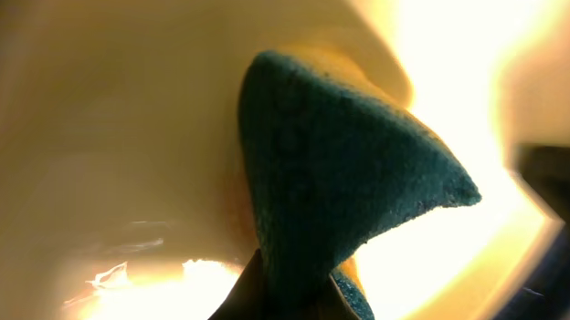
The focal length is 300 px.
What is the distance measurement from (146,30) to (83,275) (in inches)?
3.31

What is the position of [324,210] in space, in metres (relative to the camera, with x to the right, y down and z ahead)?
(0.010, 0.013, 0.076)

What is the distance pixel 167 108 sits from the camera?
0.302 feet

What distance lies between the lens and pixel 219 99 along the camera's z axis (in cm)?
9.6

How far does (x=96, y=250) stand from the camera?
0.326 ft

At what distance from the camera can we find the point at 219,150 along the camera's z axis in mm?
101

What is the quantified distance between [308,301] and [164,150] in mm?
64

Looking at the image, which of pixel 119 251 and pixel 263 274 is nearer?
pixel 263 274

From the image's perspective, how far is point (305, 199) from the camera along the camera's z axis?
0.076 meters

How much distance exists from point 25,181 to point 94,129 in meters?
0.025

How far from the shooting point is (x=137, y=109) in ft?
0.294

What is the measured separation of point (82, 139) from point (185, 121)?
30 millimetres

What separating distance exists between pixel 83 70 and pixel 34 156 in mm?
29

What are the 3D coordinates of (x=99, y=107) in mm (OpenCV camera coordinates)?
(-54, -15, 86)

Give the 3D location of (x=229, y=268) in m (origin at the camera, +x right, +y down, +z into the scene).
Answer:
(-0.021, 0.042, 0.114)

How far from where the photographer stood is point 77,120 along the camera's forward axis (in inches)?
3.36

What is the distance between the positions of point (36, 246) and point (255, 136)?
78 mm

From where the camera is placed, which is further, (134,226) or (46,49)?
(134,226)

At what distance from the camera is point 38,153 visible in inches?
3.34

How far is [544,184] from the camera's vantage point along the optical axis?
11.2cm
